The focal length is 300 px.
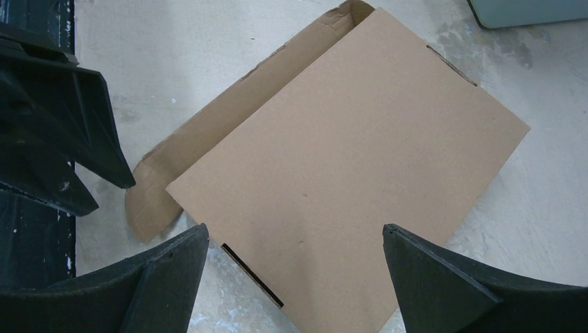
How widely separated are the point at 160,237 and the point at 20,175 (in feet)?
0.373

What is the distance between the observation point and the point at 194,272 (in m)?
0.125

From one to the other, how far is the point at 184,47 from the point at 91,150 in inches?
7.62

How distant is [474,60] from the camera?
36.2 cm

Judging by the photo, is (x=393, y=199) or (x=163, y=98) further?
(x=163, y=98)

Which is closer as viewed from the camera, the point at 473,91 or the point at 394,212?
the point at 394,212

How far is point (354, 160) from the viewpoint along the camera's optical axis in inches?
9.48

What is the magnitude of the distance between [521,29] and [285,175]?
38.1 centimetres

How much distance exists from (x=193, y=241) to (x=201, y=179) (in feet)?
0.361

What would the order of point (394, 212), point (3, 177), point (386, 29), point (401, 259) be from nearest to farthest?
point (401, 259)
point (3, 177)
point (394, 212)
point (386, 29)

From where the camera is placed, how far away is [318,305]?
0.205 m

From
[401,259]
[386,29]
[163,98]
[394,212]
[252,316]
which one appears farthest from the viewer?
[163,98]

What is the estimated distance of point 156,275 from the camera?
91mm

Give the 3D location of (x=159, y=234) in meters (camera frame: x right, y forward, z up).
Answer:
(-0.125, 0.269, -0.058)

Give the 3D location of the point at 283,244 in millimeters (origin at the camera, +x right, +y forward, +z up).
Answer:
(-11, 216, -54)

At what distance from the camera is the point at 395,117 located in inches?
10.10

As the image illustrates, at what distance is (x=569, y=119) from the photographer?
34.7 centimetres

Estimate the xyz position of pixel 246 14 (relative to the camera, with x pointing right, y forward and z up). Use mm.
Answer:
(-62, 353, 182)

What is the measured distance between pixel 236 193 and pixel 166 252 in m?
0.124

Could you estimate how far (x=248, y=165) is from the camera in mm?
232

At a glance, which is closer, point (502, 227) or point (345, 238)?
point (345, 238)

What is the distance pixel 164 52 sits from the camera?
32.9 cm

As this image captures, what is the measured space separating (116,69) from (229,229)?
23.2 centimetres
